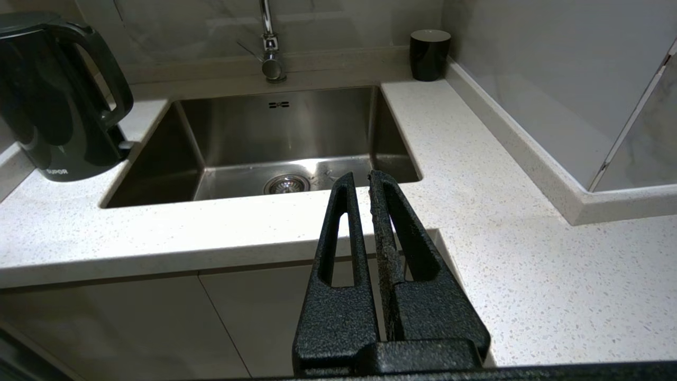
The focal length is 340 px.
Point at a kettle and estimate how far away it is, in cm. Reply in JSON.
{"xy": [57, 114], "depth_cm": 47.8}
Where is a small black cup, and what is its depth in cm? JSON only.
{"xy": [429, 43], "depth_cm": 70.5}
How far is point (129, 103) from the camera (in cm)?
51.4
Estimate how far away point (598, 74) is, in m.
0.378
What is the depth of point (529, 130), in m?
0.510
